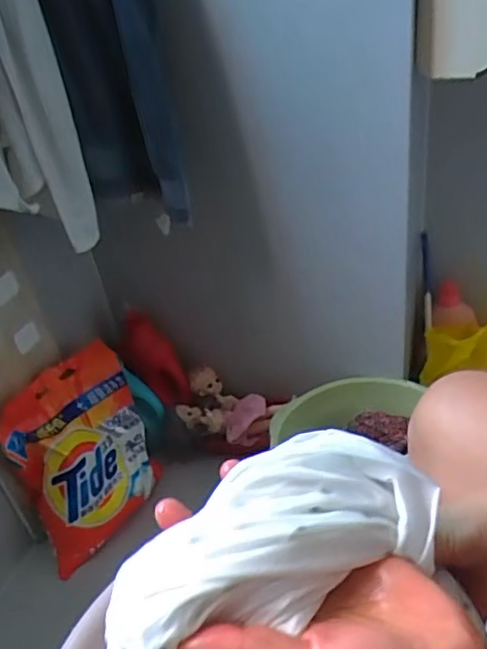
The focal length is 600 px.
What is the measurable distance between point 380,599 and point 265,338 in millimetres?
1026

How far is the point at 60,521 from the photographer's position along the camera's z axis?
101.2 cm

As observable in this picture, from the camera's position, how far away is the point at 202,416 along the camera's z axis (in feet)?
4.00

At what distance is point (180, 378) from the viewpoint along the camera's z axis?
123.7 centimetres

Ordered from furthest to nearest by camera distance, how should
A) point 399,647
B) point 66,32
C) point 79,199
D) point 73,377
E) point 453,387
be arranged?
1. point 73,377
2. point 79,199
3. point 66,32
4. point 453,387
5. point 399,647

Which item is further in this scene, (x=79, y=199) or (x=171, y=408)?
(x=171, y=408)

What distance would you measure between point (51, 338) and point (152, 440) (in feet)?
0.88

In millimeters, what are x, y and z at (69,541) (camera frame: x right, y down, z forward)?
(-301, 379, 1019)

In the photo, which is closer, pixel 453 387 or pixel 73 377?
pixel 453 387

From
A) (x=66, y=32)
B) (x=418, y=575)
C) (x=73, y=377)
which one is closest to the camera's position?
(x=418, y=575)

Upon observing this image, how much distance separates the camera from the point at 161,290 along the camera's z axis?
1115 millimetres

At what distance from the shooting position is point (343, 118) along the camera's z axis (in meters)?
1.28

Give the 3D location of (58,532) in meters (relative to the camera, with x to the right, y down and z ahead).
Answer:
(-0.321, 0.363, 1.022)

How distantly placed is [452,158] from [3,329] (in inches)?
32.24

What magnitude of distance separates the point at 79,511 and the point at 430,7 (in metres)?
0.99

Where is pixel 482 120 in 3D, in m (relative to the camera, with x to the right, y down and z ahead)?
(0.406, -0.339, 1.044)

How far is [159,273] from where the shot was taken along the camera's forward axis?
1.08m

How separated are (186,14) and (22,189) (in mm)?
317

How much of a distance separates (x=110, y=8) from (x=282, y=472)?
0.73 m

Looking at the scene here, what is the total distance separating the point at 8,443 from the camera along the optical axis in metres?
0.96

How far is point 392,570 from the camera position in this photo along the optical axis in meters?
0.26

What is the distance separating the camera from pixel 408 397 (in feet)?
3.72

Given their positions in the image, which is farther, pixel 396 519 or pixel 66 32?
pixel 66 32
